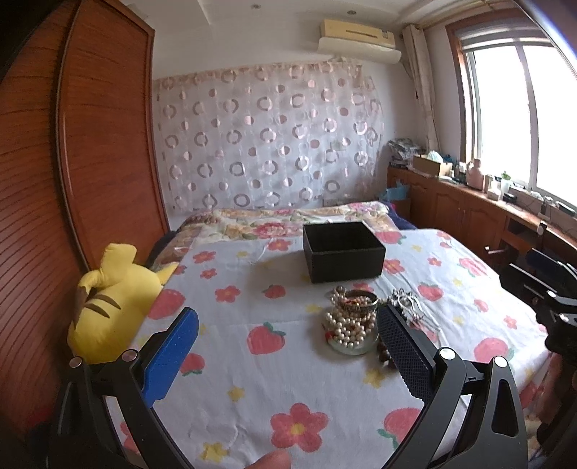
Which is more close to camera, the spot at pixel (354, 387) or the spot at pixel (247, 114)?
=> The spot at pixel (354, 387)
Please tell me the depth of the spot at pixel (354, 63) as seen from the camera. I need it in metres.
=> Around 1.62 m
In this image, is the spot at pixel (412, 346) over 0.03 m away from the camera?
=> Yes
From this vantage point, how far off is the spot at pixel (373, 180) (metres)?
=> Around 2.18 m
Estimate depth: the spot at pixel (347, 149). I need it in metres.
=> Around 2.02 m
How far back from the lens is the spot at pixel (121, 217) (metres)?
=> Around 0.78 m
